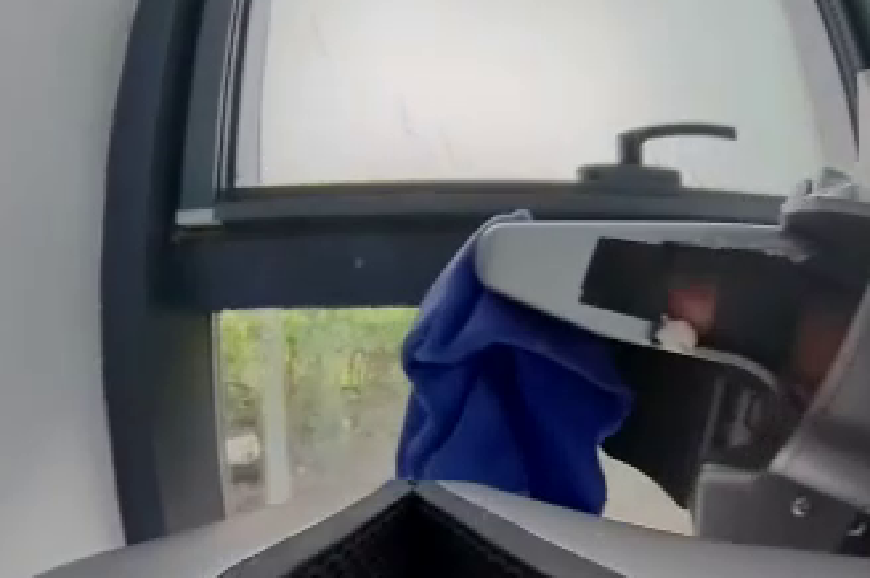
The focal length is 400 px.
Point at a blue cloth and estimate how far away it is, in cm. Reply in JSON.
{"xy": [518, 396], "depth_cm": 14.2}
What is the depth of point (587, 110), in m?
0.452
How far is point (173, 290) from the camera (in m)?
0.327
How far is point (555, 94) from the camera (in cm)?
45.5
